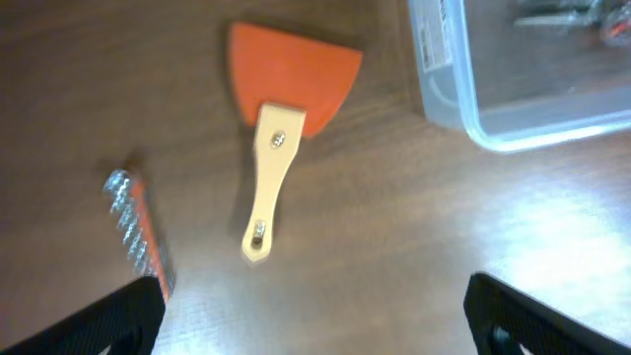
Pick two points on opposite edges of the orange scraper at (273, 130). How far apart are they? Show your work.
Actual span: about 17.8 cm
Endpoints: (243, 254), (297, 36)
Apparent span = sqrt((297 - 243)^2 + (254 - 36)^2) = 225 px
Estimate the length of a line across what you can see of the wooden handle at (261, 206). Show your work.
Actual span: about 13.0 cm
Endpoints: (249, 261), (284, 108)
Apparent span = sqrt((284 - 249)^2 + (261 - 108)^2) = 157 px
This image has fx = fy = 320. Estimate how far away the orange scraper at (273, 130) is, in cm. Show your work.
Distance from the camera = focal length * actual span / apparent span = 320 * 17.8 / 225 = 25.3 cm
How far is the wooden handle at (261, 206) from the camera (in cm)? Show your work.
Distance from the camera = focal length * actual span / apparent span = 320 * 13.0 / 157 = 26.5 cm
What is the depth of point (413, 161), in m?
0.271
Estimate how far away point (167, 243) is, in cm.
28.2
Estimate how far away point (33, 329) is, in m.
0.298
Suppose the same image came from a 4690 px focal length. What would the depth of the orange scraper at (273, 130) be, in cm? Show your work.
Distance from the camera = focal length * actual span / apparent span = 4690 * 17.8 / 225 = 371.0 cm
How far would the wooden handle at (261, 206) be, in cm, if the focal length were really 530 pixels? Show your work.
Distance from the camera = focal length * actual span / apparent span = 530 * 13.0 / 157 = 43.9 cm
